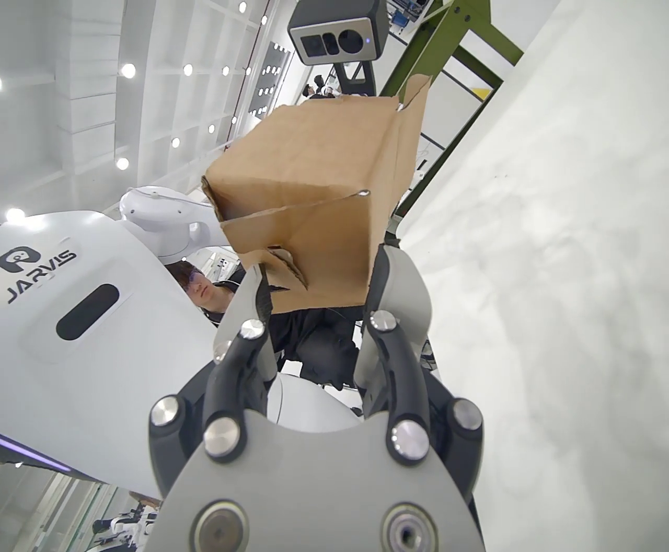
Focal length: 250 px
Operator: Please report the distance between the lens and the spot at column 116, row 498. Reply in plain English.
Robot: Maybe 3.43m.
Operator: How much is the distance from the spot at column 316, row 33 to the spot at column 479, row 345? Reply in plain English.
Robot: Just about 0.37m.
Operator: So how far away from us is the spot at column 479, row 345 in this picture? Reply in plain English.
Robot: Roughly 0.32m.
